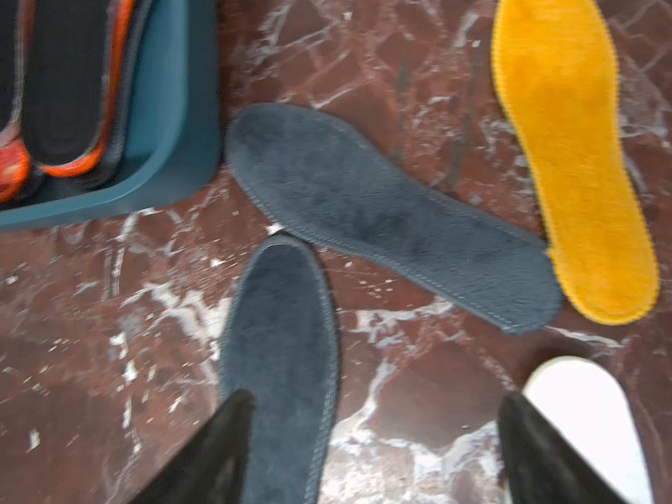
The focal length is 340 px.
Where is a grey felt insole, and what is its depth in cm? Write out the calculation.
Pixel: (308, 167)
Endpoints: (229, 125), (554, 317)
Size in the image = √((554 - 229)² + (317 - 125)²) = 377 px
Real size ≈ 25.8 cm
Depth = focal length × real size / size in the image = 340 × 25.8 / 377 = 23.3 cm
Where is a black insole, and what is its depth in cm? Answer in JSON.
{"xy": [62, 119], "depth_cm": 24.6}
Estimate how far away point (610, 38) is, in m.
0.23
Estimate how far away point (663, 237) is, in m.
0.22
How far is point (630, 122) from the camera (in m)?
0.23
